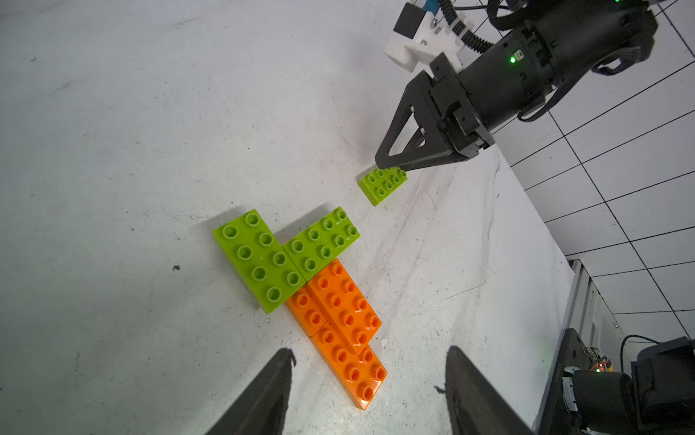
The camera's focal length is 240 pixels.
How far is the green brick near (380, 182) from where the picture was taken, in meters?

0.273 m

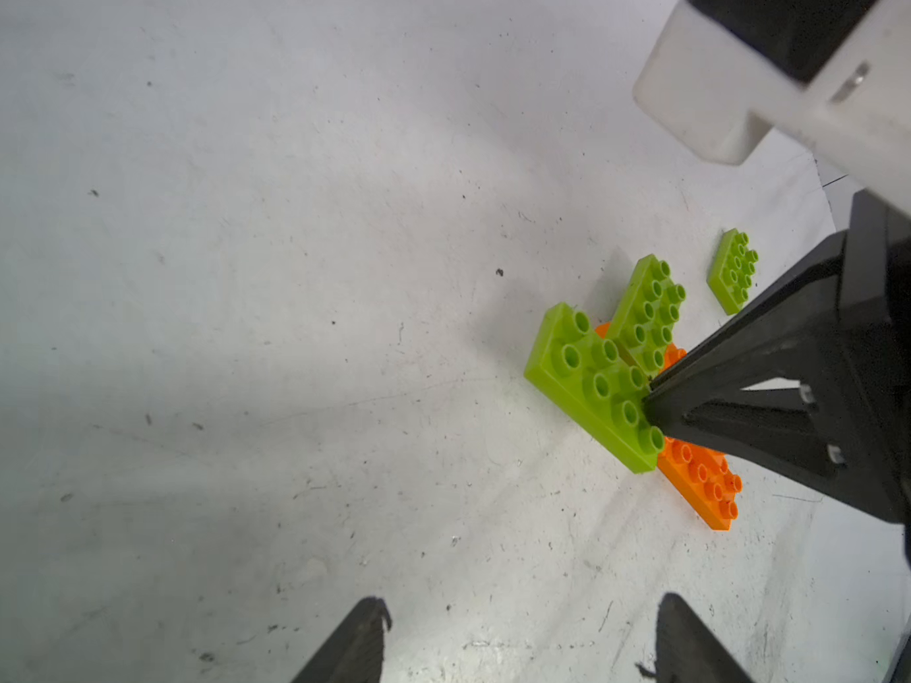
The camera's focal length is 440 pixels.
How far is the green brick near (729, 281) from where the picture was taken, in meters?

0.314 m

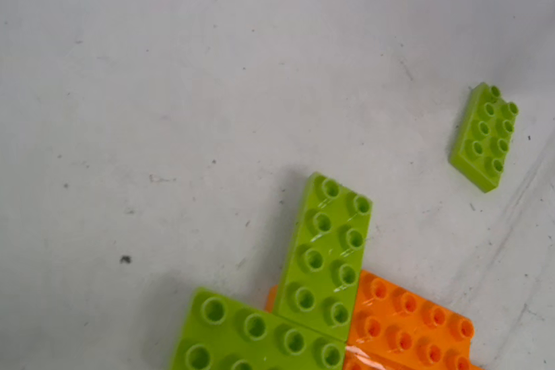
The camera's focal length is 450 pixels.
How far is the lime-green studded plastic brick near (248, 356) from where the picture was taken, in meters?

0.161 m

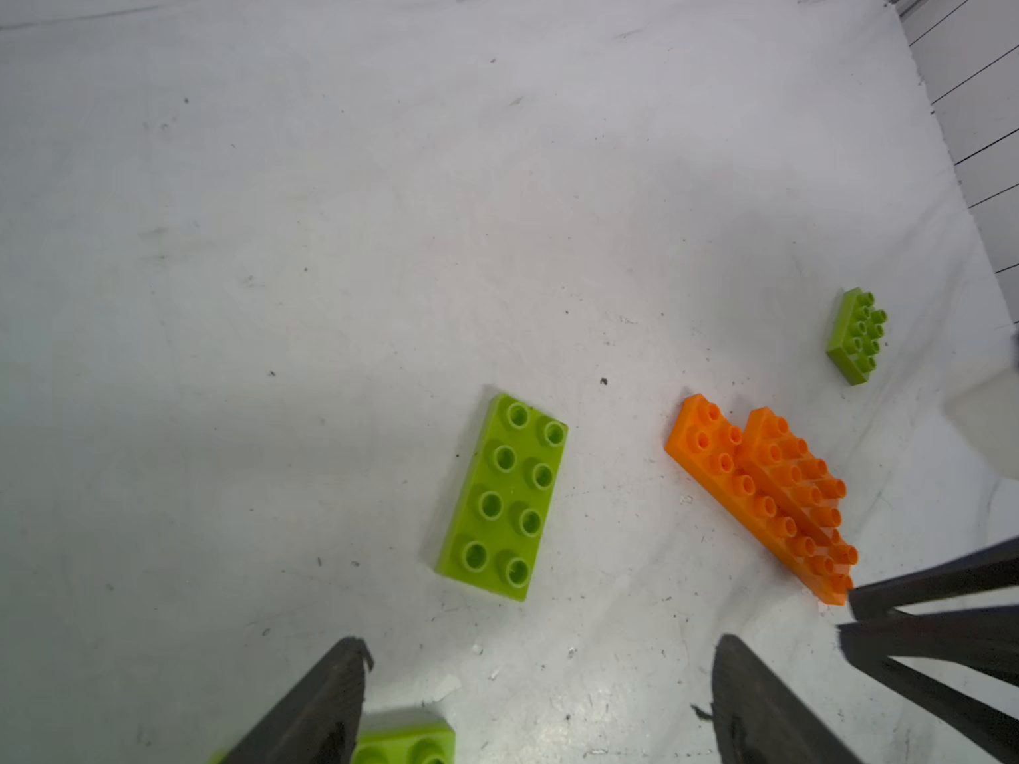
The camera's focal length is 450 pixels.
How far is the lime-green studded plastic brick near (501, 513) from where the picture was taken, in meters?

0.150 m

